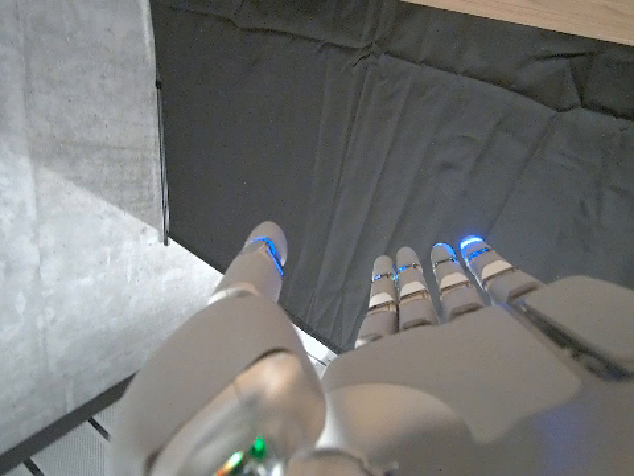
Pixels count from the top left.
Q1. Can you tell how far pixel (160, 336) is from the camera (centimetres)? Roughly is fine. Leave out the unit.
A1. 153

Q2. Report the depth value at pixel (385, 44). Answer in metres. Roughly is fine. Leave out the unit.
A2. 0.65

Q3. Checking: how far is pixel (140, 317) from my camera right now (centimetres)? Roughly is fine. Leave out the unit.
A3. 139

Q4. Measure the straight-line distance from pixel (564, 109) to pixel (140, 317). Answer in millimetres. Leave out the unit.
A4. 1633

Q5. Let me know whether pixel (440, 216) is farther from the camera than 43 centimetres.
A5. Yes.

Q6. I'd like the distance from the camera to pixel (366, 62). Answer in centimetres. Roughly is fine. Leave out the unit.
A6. 68

